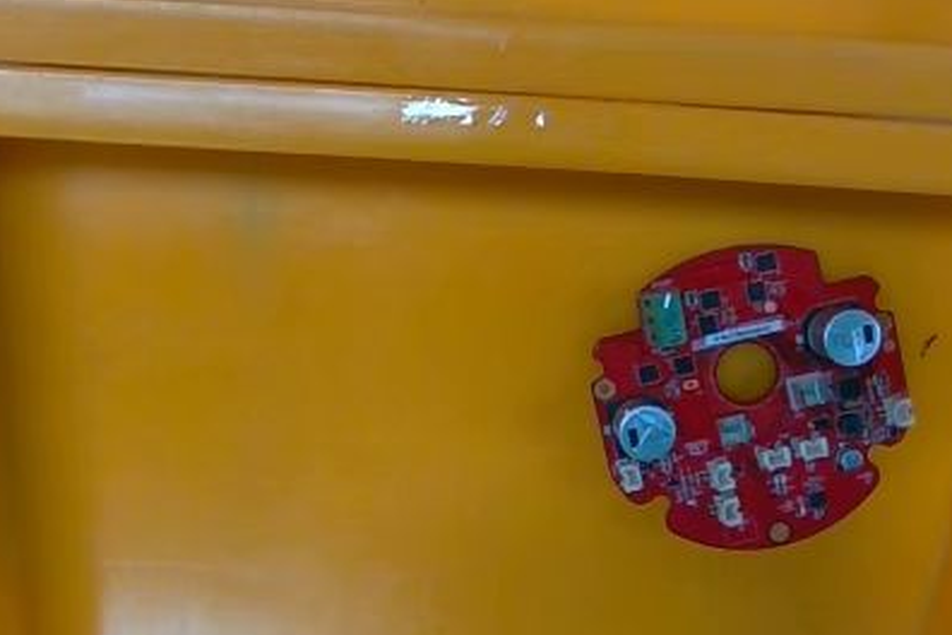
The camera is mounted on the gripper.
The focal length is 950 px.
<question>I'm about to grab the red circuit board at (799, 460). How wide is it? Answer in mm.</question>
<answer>91 mm</answer>
